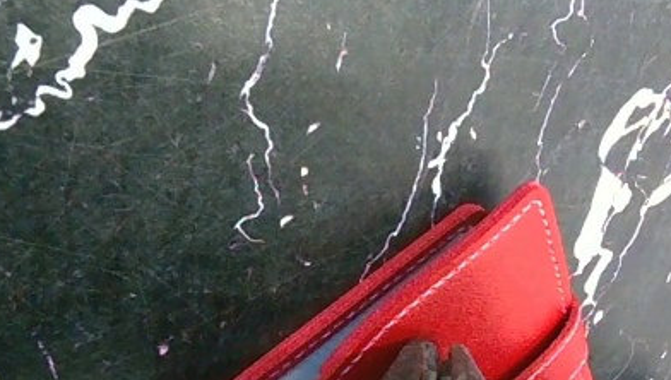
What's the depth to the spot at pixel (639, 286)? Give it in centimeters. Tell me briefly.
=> 21.7 cm or so.
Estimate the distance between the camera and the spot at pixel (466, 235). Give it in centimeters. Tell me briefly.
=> Maybe 14.6 cm.
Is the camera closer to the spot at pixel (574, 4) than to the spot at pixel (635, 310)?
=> yes
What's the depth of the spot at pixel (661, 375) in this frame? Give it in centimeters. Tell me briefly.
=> It's roughly 26.4 cm from the lens.
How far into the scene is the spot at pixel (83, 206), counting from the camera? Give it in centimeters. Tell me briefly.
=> 10.7 cm from the camera.
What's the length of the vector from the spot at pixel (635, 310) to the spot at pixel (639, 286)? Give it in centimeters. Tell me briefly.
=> I'd say 1.2 cm.
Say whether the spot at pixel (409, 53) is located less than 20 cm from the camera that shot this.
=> yes
